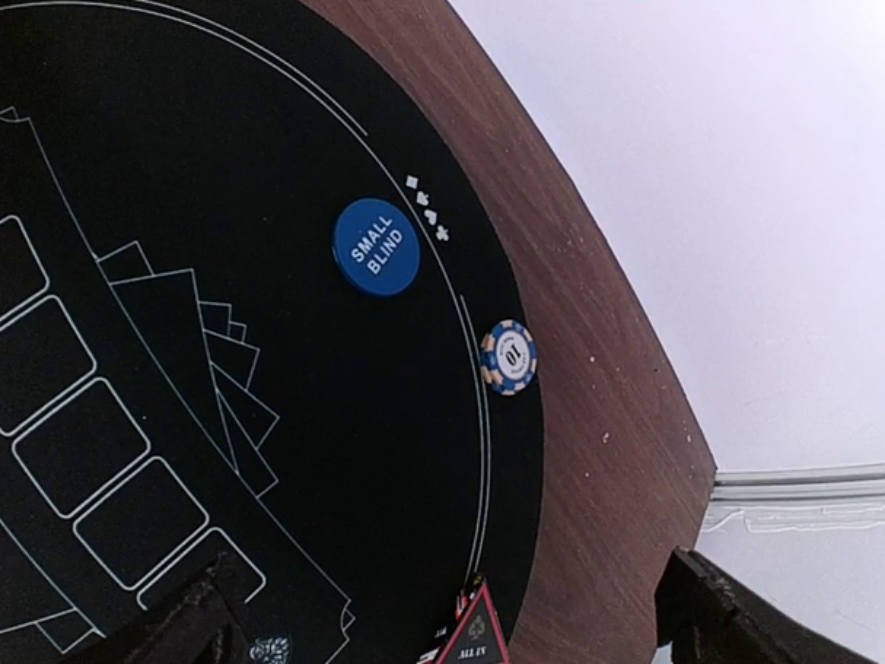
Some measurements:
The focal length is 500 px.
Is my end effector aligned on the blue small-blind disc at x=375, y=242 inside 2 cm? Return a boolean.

False

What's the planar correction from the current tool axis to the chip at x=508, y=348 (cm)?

Right by 3.1 cm; down by 3.5 cm.

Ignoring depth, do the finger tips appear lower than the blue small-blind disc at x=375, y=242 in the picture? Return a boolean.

True.

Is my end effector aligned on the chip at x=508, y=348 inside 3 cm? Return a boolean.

False

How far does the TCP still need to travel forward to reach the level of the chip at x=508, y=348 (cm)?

Approximately 18.7 cm.

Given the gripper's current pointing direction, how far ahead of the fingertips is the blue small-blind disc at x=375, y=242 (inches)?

Approximately 6.6 in.

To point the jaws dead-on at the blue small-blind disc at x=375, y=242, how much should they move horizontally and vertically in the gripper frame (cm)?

Left by 3.7 cm; up by 3.0 cm.

